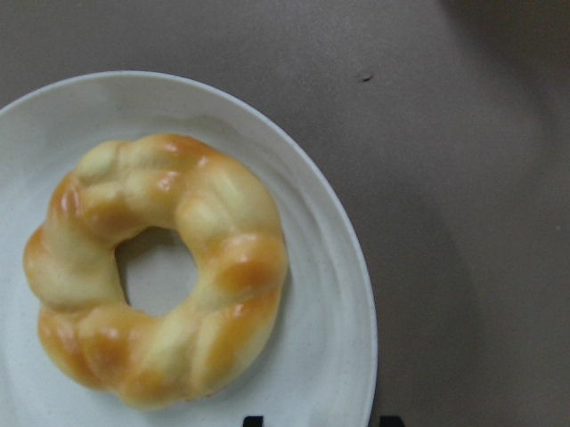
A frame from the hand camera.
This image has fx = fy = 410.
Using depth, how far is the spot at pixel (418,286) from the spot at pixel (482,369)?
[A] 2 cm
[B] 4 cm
B
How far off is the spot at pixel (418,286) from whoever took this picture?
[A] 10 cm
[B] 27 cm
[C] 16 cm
C
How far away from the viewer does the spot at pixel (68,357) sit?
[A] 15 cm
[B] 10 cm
A
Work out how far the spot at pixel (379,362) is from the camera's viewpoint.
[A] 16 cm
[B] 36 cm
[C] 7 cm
A
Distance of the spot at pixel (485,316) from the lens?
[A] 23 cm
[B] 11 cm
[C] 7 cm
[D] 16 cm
D
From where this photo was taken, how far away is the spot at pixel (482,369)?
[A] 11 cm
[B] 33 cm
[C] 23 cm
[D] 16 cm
D
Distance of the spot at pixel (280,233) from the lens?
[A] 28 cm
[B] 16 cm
B
